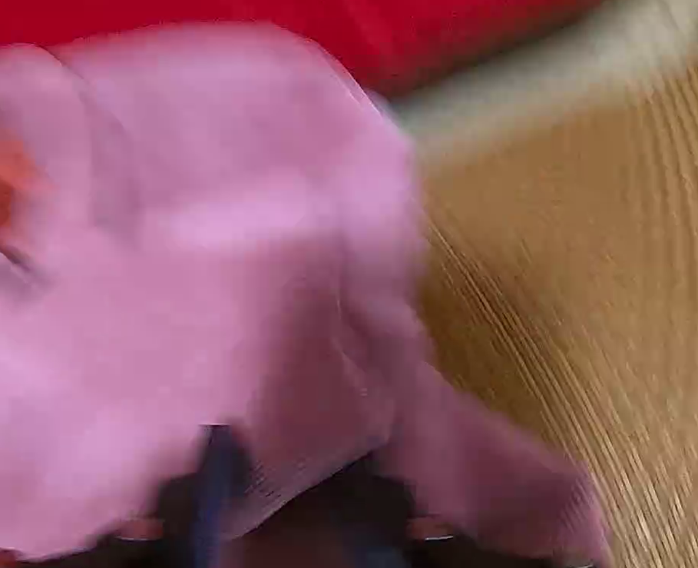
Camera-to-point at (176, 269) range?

Roughly 16.0 centimeters from the viewpoint.

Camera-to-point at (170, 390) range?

Roughly 14.2 centimeters from the viewpoint.

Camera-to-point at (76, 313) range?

Roughly 15.9 centimeters from the viewpoint.

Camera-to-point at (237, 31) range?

Roughly 22.9 centimeters from the viewpoint.

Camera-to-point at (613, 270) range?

Roughly 15.5 centimeters from the viewpoint.

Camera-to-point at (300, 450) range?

Roughly 12.7 centimeters from the viewpoint.

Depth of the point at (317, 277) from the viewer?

Somewhere near 15.1 centimeters.

